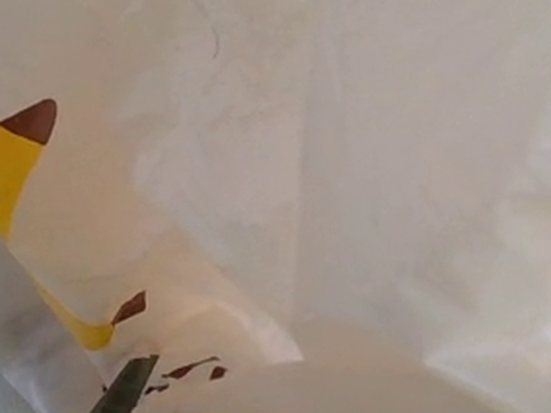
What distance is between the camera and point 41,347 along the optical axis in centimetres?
16.2

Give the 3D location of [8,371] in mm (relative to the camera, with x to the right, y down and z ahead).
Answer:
(-54, 33, 163)

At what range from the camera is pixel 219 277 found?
0.146 m

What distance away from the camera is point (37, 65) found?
0.453ft

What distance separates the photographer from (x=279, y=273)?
14.7cm

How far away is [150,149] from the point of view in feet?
0.472

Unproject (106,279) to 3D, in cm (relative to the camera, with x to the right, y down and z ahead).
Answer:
(-3.0, 1.3, 14.5)

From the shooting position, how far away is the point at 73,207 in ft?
0.470

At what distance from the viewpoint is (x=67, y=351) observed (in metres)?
0.163

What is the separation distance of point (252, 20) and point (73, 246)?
0.050 meters

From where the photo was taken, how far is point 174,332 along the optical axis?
5.68 inches

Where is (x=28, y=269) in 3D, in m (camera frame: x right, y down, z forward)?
(-0.045, 0.012, 0.148)

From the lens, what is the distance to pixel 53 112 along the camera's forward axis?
0.140 m
